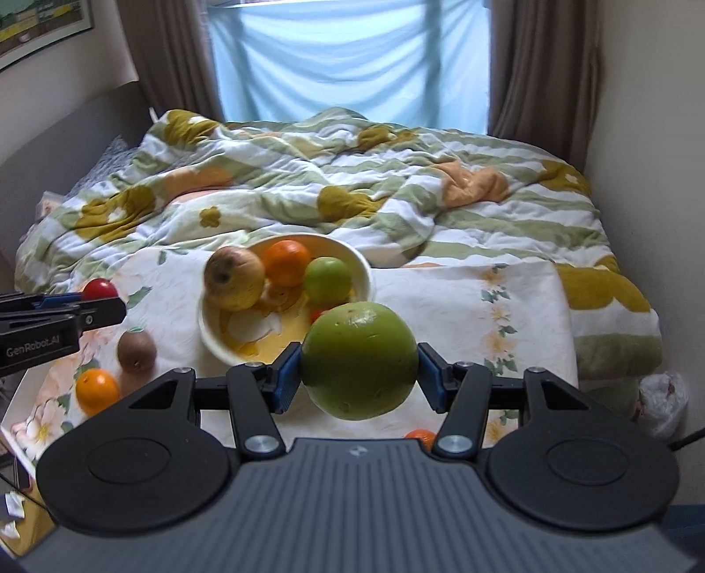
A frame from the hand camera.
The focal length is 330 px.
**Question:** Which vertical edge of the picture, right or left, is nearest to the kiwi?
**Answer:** left

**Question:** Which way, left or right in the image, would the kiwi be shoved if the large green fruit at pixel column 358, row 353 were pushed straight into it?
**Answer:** left

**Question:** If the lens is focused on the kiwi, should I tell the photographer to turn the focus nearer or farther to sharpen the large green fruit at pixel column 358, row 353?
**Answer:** nearer

